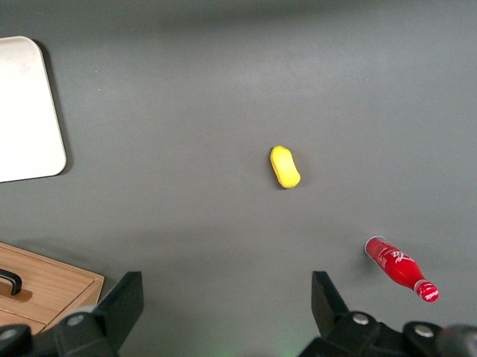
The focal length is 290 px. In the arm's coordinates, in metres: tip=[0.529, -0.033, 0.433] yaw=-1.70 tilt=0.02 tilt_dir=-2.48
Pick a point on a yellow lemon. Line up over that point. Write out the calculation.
Yellow lemon: pixel (285, 167)
Going straight down, the gripper lands at: (234, 174)
Error right in the picture ≈ 0.096 m
Error up in the picture ≈ 0.016 m
Picture right, in the arm's axes = (cos(yaw), sin(yaw)) = (cos(-1.70), sin(-1.70)) = (-0.129, -0.992)
Picture up, in the arm's axes = (-sin(yaw), cos(yaw)) = (0.992, -0.129)
Move = error right · picture right + error up · picture up = 0.096 · (-0.129, -0.992) + 0.016 · (0.992, -0.129) = (0.003, -0.097) m
Goal = tip + move = (0.529, -0.033) + (0.003, -0.097) = (0.532, -0.130) m
Distance to move = √(0.003² + (-0.097)²) = 0.097 m
Lined up before the move (within 0.02 m)? 0.097 ≥ 0.02, so no
